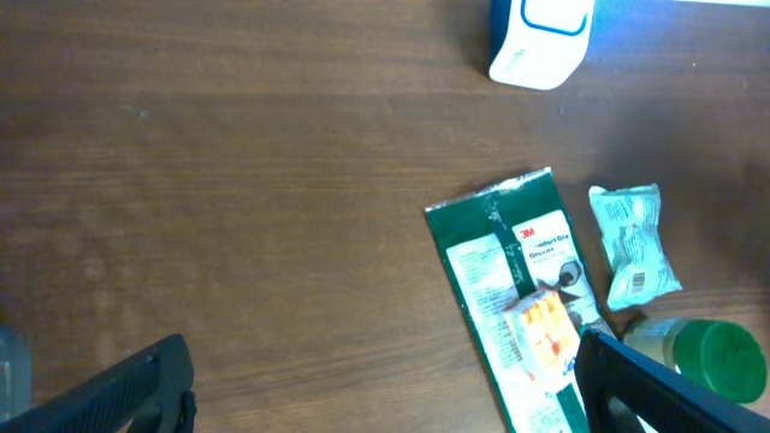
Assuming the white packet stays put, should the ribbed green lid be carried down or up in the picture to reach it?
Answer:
Up.
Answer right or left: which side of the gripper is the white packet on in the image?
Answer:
Right.
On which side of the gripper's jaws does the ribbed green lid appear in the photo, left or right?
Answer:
Right.
